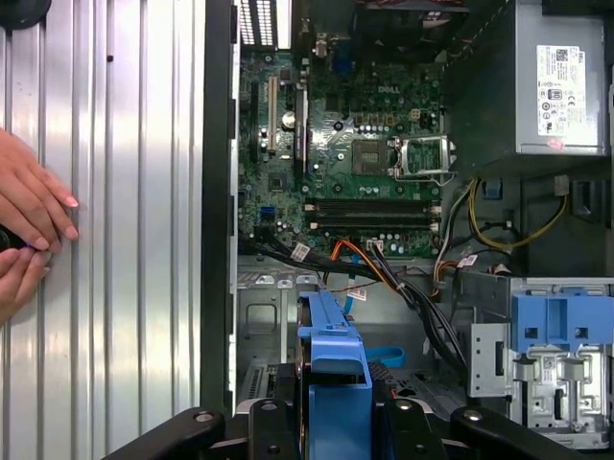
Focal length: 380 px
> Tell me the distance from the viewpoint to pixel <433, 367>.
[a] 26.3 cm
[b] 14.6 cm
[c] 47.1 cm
[c] 47.1 cm
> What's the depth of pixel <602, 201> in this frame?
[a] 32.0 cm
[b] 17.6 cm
[a] 32.0 cm
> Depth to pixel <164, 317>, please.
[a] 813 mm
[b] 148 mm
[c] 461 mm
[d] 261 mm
[c] 461 mm
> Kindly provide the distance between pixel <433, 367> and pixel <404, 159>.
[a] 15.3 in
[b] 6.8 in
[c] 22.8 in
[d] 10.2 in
[d] 10.2 in
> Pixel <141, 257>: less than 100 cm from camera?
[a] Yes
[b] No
[a] Yes
